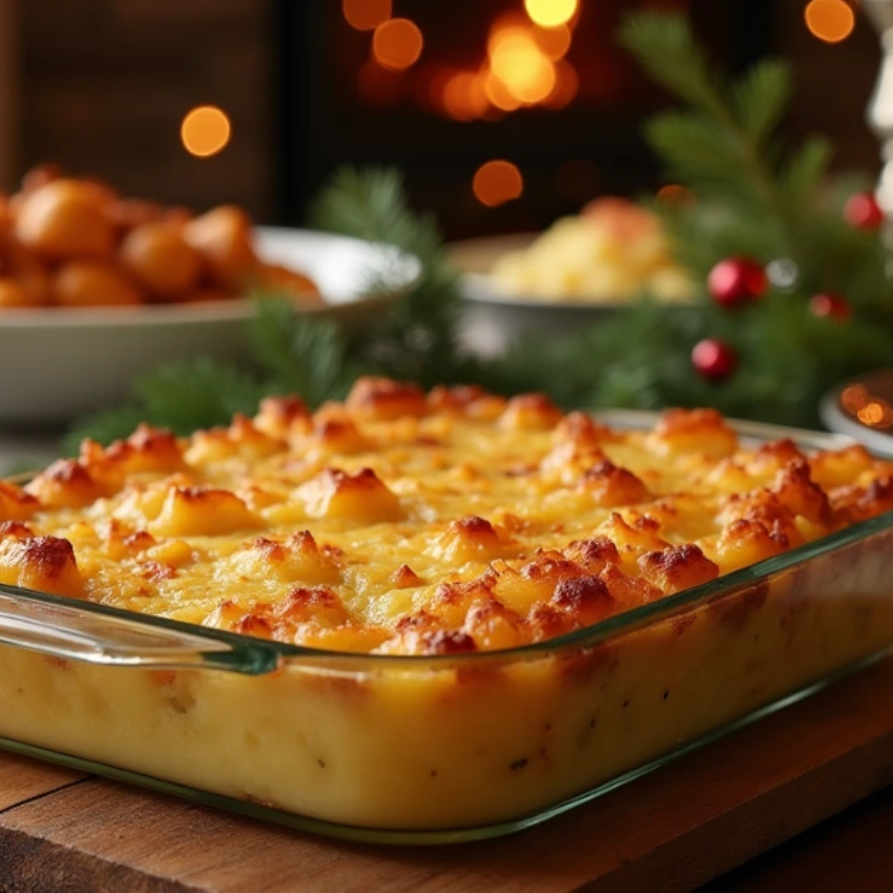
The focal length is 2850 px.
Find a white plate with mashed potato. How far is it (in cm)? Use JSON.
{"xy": [568, 272], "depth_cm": 143.2}
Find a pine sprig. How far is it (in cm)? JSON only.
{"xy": [410, 275], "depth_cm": 127.5}
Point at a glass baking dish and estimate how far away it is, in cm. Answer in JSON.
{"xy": [396, 704], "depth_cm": 77.3}
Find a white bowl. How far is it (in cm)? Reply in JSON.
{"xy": [47, 339], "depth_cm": 120.3}
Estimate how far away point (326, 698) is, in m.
0.78
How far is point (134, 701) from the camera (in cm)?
81.2
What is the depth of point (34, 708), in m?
0.83
